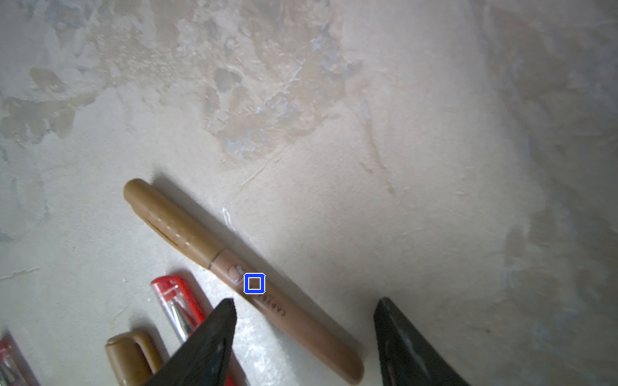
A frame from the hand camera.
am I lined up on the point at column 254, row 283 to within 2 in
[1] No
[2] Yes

2

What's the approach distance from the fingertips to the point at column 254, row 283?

0.4 in

